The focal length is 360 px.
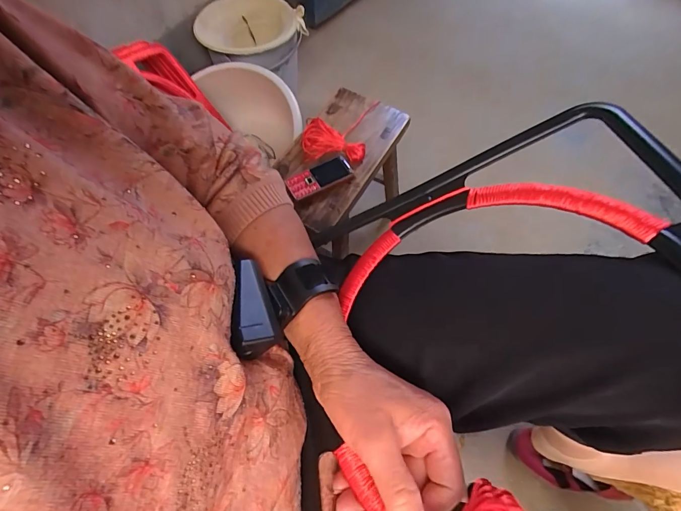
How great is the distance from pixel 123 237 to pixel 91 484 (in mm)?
117

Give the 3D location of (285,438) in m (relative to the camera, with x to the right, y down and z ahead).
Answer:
(-0.039, 0.132, 0.256)

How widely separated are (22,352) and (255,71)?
3.008 ft

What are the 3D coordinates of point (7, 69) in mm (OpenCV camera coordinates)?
(-165, -92, 176)

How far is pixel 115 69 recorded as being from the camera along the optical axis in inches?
9.51

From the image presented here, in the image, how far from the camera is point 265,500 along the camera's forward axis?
0.746ft

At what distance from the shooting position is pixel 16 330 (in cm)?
14.8

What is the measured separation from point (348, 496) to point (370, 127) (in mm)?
757

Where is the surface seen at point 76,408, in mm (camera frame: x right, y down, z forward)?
(-119, 69, 160)

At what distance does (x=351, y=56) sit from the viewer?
57.75 inches

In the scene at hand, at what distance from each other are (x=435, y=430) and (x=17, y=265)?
0.242 meters

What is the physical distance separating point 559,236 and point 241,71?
0.909m

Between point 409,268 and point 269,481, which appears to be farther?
point 409,268

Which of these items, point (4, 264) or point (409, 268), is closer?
point (4, 264)

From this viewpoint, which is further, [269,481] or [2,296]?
[269,481]

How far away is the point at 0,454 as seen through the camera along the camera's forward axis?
133mm

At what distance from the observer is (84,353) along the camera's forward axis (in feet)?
0.547

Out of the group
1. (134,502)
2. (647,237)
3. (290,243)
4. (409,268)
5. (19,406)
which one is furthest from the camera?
(409,268)

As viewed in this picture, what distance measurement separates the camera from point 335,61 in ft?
4.935

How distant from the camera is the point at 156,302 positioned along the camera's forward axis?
19.3cm

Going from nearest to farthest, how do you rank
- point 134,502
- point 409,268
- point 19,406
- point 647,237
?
point 19,406
point 134,502
point 647,237
point 409,268

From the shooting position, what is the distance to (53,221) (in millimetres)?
169

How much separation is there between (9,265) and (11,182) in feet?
0.130
